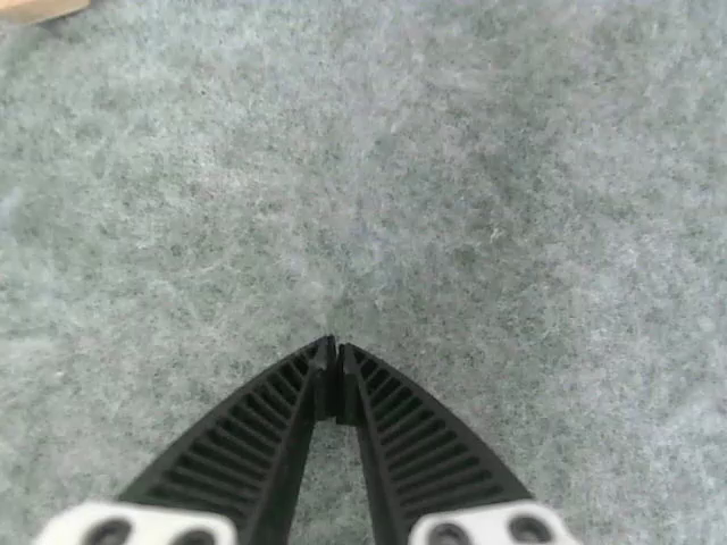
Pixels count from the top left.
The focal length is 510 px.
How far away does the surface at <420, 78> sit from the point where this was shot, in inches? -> 5.6
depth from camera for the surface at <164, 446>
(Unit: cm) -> 12.7
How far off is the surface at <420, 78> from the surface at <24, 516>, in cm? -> 14.9
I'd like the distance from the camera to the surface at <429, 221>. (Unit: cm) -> 13.7
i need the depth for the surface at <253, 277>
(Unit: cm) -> 13.3
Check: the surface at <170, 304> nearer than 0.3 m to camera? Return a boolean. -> true
